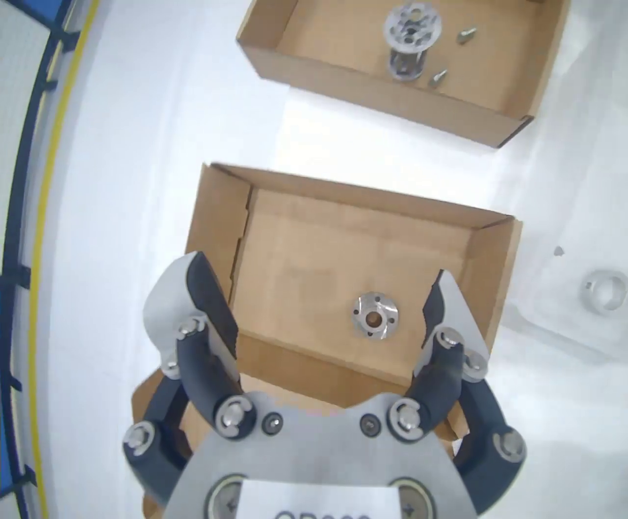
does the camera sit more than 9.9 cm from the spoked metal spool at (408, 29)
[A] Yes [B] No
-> [A] Yes
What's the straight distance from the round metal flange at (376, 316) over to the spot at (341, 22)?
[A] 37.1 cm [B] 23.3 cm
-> [A] 37.1 cm
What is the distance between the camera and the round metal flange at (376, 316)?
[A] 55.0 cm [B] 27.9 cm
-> [B] 27.9 cm
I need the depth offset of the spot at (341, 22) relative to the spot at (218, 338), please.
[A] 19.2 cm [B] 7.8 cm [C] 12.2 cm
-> [A] 19.2 cm
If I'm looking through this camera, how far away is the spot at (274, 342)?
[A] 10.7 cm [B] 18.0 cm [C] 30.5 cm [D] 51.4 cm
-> [C] 30.5 cm
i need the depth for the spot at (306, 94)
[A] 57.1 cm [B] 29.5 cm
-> [B] 29.5 cm
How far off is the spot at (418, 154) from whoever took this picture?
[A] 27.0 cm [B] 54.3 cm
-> [A] 27.0 cm
